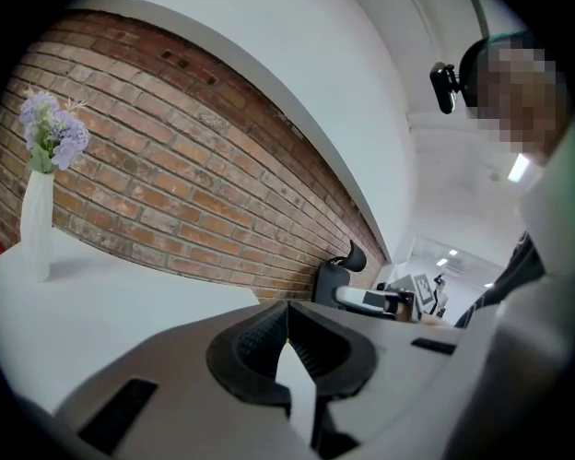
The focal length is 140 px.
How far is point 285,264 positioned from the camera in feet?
2.314

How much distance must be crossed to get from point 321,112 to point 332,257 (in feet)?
2.850

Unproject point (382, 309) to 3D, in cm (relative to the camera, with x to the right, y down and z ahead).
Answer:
(14.7, 12.2, 17.2)

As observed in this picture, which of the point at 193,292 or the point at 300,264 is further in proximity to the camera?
the point at 300,264

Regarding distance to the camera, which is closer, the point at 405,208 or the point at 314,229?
the point at 314,229

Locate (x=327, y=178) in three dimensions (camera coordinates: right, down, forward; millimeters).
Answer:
(215, -279, 711)

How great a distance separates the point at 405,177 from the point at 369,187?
3.857ft

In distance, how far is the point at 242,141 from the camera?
0.421 meters

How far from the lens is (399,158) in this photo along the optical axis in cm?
103.0

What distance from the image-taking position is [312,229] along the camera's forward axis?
0.757 m

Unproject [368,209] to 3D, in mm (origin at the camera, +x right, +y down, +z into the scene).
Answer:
(539, -137, 853)

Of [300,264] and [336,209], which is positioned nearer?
[300,264]

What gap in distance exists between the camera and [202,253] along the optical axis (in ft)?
1.461

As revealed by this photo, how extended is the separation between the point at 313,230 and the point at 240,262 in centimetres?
42.4

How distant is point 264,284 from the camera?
0.656 m

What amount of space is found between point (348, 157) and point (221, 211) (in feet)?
1.876

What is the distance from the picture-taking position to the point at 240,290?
54.9 cm

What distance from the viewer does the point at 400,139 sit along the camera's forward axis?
0.975 m

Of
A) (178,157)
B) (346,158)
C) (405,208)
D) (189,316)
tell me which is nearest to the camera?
(189,316)

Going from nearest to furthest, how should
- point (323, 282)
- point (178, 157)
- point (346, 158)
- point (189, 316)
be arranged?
point (189, 316) < point (178, 157) < point (346, 158) < point (323, 282)

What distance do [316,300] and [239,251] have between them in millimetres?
498

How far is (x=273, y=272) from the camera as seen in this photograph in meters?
0.671

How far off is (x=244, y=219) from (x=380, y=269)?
8.536 ft
